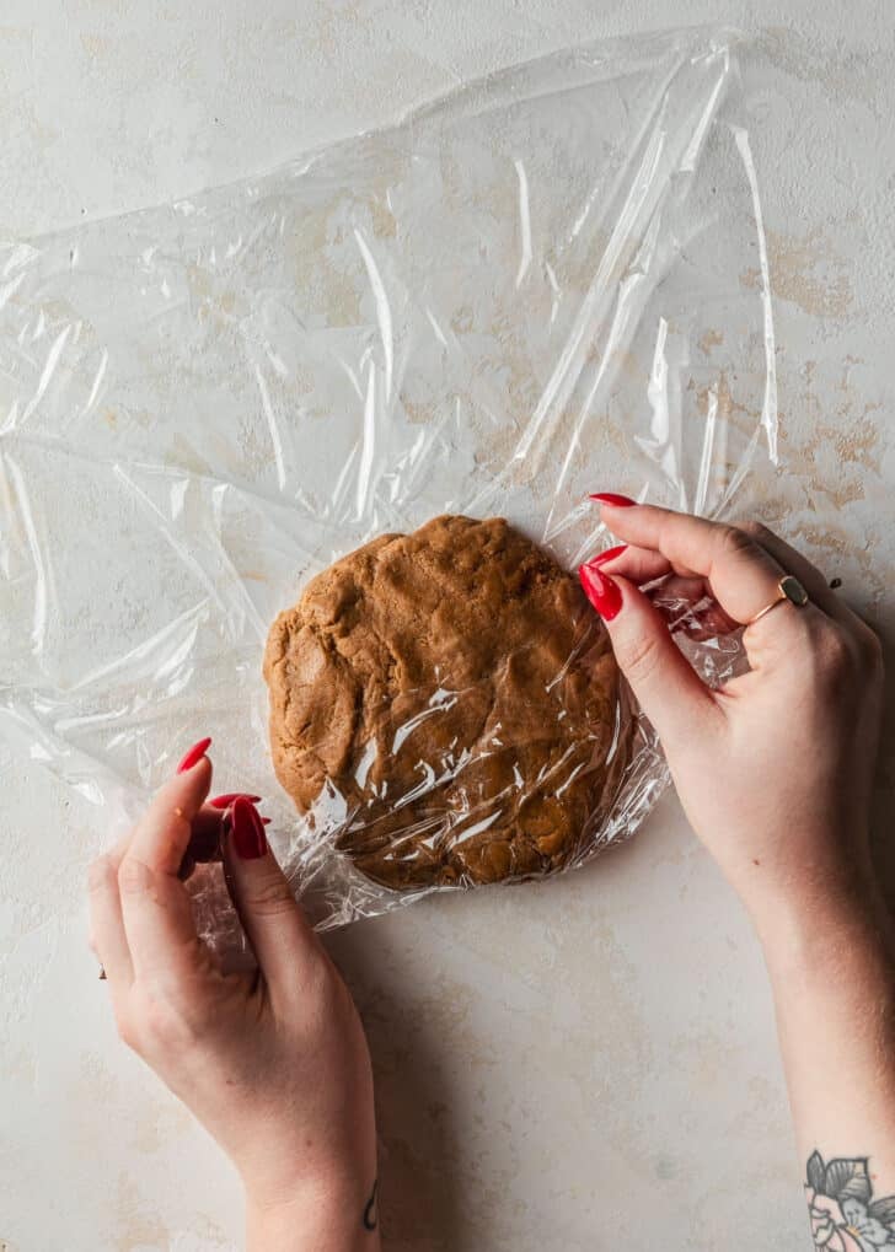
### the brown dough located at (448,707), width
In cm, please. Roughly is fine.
I'd say 15 centimetres.

